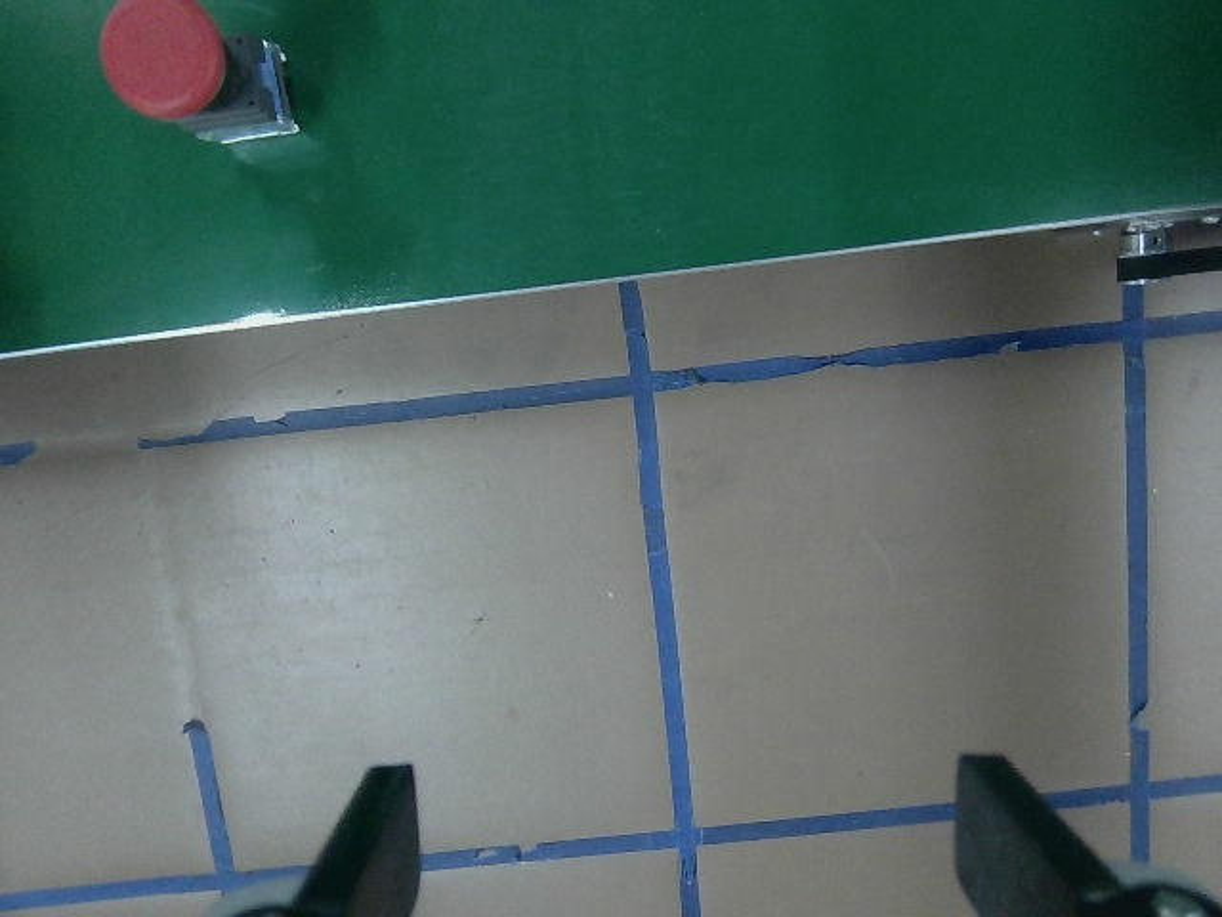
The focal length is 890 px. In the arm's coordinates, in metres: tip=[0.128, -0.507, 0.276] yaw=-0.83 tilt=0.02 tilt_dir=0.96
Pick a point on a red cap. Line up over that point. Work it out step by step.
Red cap: pixel (163, 46)
Spot straight below the gripper: (646, 528)
Error right in the picture ~ -0.154 m
Error up in the picture ~ 0.184 m
Picture right, in the arm's axes = (cos(yaw), sin(yaw)) = (cos(-0.83), sin(-0.83)) = (0.675, -0.738)
Picture up, in the arm's axes = (-sin(yaw), cos(yaw)) = (0.738, 0.675)
Move = error right * picture right + error up * picture up = -0.154 * (0.675, -0.738) + 0.184 * (0.738, 0.675) = (0.032, 0.238) m
Goal = tip + move = (0.128, -0.507) + (0.032, 0.238) = (0.160, -0.269) m
Distance to move = sqrt(0.032**2 + 0.238**2) = 0.240 m
Lined up to begin with (within 0.02 m)? 0.240 >= 0.02, so no
